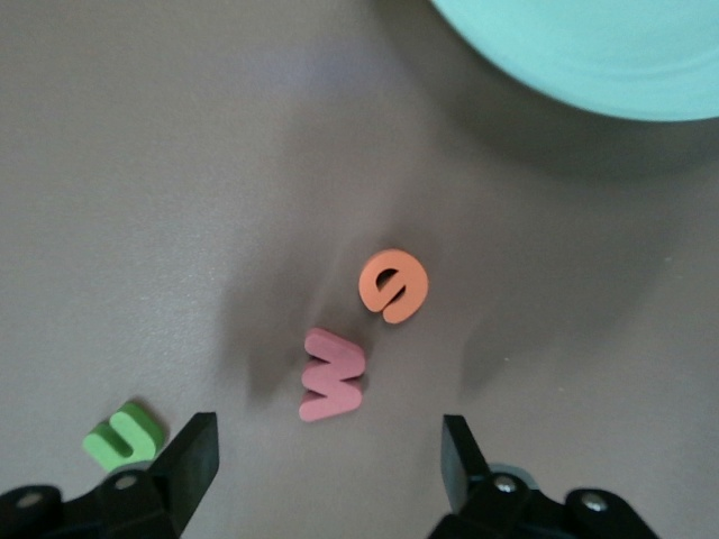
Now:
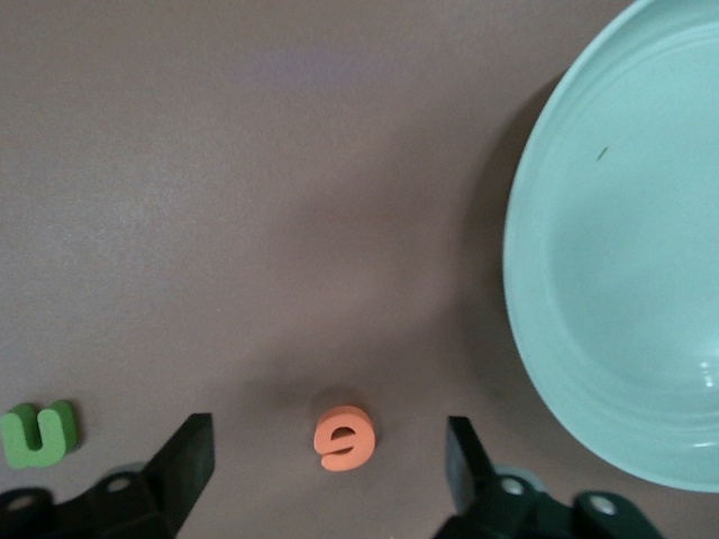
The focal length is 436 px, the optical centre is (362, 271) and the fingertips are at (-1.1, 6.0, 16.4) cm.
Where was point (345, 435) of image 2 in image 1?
[390, 277]
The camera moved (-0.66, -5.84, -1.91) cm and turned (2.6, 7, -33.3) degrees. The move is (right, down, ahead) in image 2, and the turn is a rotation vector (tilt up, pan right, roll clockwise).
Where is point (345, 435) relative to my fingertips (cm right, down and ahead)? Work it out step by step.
In image 1: (390, 277)
Lens distortion: small
With the camera's turn undone = (390, 277) rotated by (-2.6, -7, 33.3) degrees = (326, 295)
Parallax in y = 295 - 435 = -140 px
Pixels from centre = 295 - 271 = 24 px
Depth = (focal length · move down - pixels from centre · move ahead) / parallax = (436 · (-5.84) - 24 · (-1.91)) / (-140) = (-2546.24 - (-45.84)) / (-140) = -2500.4 / (-140) = 17.9 cm
Right of the camera = (x - centre x) · depth / focal length = (345 - 362) · 17.9 / 436 = -0.7 cm
Down from the camera = (y - centre y) · depth / focal length = (435 - 271) · 17.9 / 436 = 6.7 cm
From the fingertips = (right, down, depth) - fingertips = (-0.7, 6.7, 17.9) - (-1.1, 6.0, 16.4) = (0.4, 0.7, 1.5) cm
Is that point where the fingertips would close? maybe
